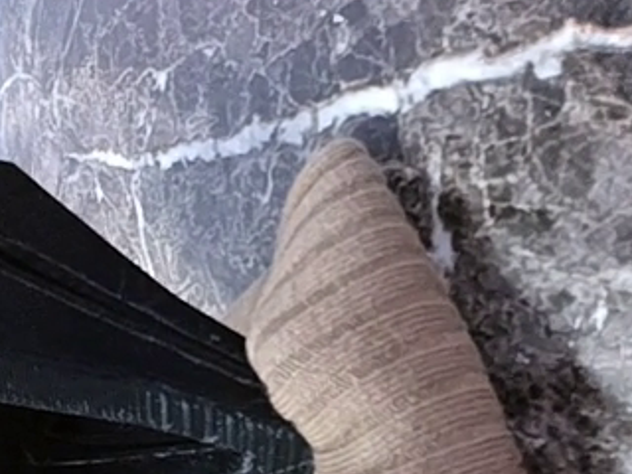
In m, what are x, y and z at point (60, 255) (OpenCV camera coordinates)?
(-0.041, 0.002, 0.103)

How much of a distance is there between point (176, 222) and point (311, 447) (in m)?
0.10

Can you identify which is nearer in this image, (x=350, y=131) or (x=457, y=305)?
(x=457, y=305)

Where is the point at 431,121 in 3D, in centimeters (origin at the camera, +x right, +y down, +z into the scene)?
(1.9, -1.9, 11.0)

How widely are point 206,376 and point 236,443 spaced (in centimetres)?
1.2

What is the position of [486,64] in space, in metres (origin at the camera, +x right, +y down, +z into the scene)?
(0.026, -0.027, 0.100)

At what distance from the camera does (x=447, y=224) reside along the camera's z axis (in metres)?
0.11

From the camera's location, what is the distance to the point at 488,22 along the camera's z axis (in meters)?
0.10

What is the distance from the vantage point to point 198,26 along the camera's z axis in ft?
0.59

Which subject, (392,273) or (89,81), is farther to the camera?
(89,81)

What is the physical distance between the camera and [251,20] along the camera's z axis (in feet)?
0.51

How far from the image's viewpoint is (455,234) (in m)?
0.11

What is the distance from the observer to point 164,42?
199 millimetres

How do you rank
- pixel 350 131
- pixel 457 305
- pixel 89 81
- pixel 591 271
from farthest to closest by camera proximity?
pixel 89 81 → pixel 350 131 → pixel 457 305 → pixel 591 271

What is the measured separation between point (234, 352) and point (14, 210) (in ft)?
0.14

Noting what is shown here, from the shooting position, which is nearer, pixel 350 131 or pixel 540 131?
pixel 540 131

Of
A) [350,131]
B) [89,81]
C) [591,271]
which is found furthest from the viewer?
[89,81]

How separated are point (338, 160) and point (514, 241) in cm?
3.2

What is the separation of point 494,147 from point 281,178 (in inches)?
2.33

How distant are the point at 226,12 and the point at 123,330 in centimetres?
9.8

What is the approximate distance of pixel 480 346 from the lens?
0.339 ft

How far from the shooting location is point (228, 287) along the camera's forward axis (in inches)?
6.70

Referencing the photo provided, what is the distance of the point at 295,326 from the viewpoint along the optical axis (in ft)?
0.32
